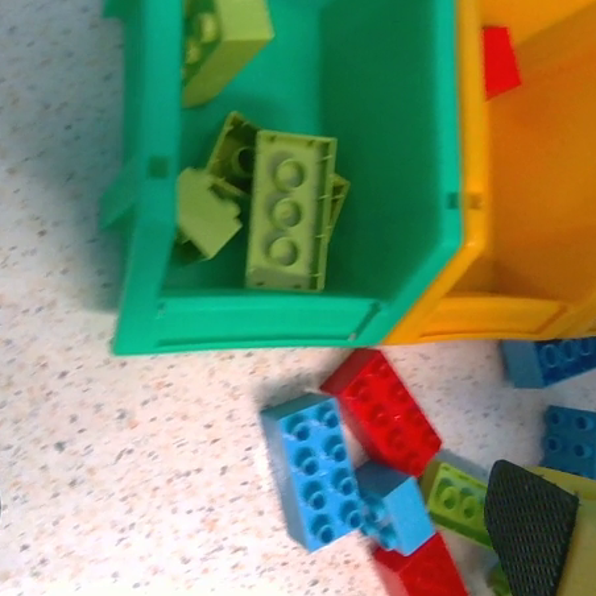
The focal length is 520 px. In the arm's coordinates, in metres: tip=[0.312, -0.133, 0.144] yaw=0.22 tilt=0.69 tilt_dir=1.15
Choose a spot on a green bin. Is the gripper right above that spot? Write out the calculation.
Green bin: pixel (143, 198)
Spot straight below the gripper: (102, 403)
Error right in the image: about -0.006 m (measured parallel to the ground, though from here the point appears right of the landing spot)
Error up in the image: about 0.066 m
Image right, in the arm's axes = (cos(yaw), sin(yaw)) = (cos(0.22), sin(0.22)) = (0.976, 0.218)
Image up, in the arm's axes = (-sin(yaw), cos(yaw)) = (-0.218, 0.976)
Move = error right * image right + error up * image up = -0.006 * (0.976, 0.218) + 0.066 * (-0.218, 0.976) = (-0.020, 0.063) m
New position = tip + move = (0.312, -0.133) + (-0.020, 0.063) = (0.292, -0.070) m
Distance to move = sqrt((-0.020)^2 + 0.063^2) = 0.066 m
Lined up (within 0.02 m)? 0.066 >= 0.02, so no
